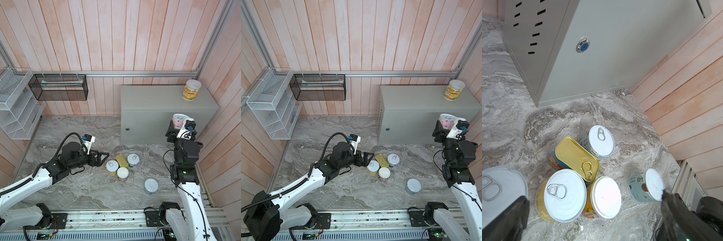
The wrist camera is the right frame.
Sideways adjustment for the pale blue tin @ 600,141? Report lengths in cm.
Right 1.8 centimeters

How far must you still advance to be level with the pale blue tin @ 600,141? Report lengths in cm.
Approximately 20.5 centimeters

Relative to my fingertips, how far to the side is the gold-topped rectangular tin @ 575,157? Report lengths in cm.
Left 3.4 centimeters

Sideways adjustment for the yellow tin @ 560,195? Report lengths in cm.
Left 5.3 centimeters

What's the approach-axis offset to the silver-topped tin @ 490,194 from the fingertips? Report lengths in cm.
Approximately 6.0 centimeters

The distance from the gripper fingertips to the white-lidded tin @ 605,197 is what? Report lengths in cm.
Approximately 17.0 centimeters

